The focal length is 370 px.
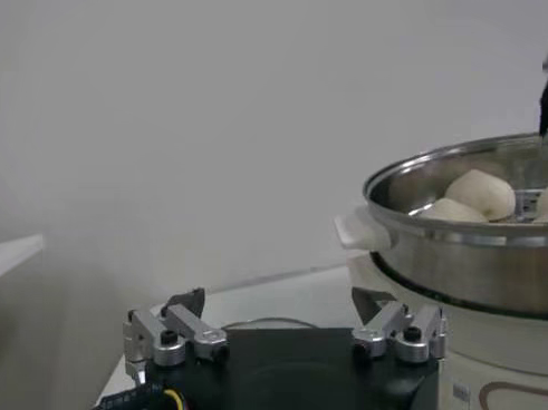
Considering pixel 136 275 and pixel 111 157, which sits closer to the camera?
pixel 111 157

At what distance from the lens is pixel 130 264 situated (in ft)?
2.354

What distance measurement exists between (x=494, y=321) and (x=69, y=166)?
2.229 ft

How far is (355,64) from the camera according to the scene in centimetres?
61.9

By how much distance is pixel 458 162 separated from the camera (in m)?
0.485

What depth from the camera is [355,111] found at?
64.3cm

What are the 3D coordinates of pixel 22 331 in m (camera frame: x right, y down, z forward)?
(-0.541, 0.272, 0.758)

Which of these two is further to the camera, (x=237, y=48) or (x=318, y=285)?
(x=318, y=285)

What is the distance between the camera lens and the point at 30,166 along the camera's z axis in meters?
0.655

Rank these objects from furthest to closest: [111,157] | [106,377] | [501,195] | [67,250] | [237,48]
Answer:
1. [106,377]
2. [67,250]
3. [111,157]
4. [237,48]
5. [501,195]

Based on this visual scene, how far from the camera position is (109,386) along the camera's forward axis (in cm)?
52.4

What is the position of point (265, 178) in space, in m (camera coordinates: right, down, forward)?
(-0.017, -0.048, 0.674)

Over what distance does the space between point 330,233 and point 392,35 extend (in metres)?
0.358

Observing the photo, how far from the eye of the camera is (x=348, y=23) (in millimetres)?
599

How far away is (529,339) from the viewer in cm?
27.5

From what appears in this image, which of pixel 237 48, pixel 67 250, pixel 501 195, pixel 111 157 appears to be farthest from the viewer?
pixel 67 250

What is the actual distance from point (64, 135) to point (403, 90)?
601mm

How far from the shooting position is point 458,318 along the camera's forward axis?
0.305m

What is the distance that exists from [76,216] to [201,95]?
0.335 meters

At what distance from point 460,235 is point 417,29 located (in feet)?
1.519

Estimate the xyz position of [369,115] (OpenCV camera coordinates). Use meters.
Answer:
(0.166, -0.156, 0.645)

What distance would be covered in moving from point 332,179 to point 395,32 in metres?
0.263

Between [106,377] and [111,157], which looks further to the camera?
[106,377]
